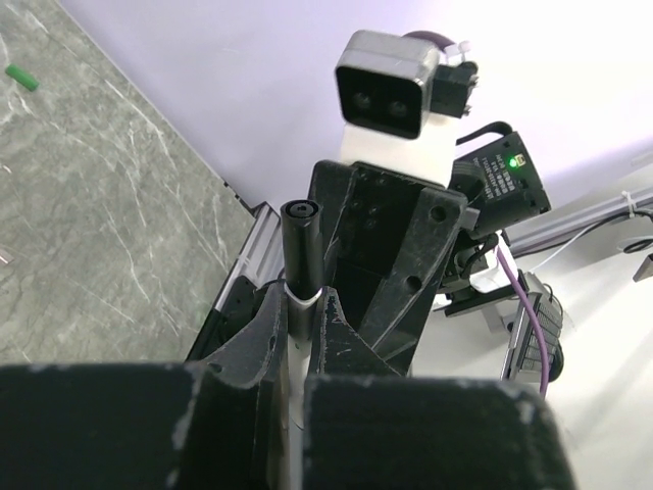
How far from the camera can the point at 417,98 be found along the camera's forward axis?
17.2 cm

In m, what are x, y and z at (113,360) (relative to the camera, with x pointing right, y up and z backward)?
(-0.224, -0.120, -0.421)

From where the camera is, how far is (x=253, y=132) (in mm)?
682

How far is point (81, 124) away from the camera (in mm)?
503

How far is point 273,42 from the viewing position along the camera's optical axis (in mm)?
587

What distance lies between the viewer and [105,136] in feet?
1.725

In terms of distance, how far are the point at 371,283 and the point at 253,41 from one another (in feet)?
1.742

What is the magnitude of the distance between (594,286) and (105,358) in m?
0.959

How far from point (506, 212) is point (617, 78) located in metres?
0.510

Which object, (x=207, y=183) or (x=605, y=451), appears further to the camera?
(x=605, y=451)

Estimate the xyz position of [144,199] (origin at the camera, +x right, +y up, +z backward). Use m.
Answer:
(-0.245, 0.065, -0.538)

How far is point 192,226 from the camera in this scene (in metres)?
0.593

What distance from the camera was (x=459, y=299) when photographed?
0.547 meters

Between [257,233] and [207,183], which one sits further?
[257,233]

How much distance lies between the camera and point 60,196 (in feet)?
1.457

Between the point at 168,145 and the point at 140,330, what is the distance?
302 mm
